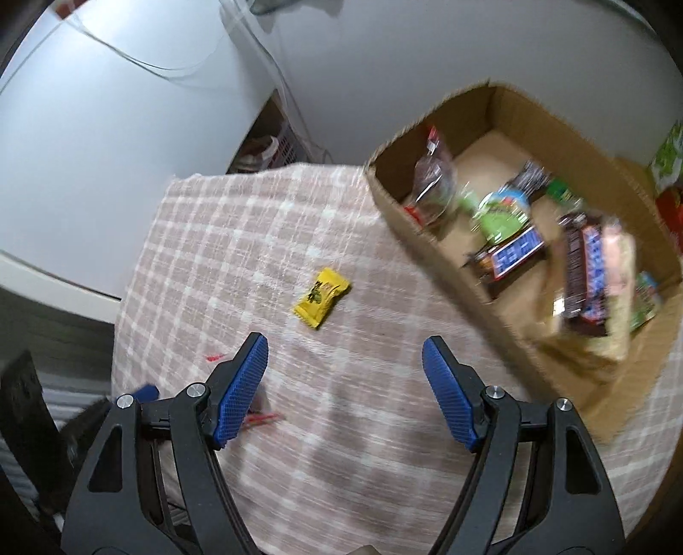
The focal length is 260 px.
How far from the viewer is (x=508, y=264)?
0.155m

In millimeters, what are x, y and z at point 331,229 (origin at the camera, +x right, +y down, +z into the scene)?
(-10, -36, 232)

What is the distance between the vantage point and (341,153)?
82.5 cm

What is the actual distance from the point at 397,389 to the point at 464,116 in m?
0.232

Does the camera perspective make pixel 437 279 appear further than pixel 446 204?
Yes

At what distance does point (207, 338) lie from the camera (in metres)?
0.239

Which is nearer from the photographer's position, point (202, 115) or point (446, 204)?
point (446, 204)

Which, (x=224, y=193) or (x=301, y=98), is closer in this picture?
(x=224, y=193)

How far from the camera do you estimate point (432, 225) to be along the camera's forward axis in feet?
0.592

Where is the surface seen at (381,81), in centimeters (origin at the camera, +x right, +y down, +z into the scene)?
(9.2, -44.7, 50.2)

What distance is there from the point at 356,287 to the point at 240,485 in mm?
229

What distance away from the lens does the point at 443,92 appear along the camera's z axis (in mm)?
481

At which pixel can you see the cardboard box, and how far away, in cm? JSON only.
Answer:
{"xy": [461, 278], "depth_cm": 13.1}

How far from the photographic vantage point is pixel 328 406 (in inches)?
7.37

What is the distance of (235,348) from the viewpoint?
22.6 centimetres

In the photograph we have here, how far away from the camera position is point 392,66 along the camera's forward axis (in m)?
0.452

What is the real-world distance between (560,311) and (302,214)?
0.748 feet

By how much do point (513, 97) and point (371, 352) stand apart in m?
0.255
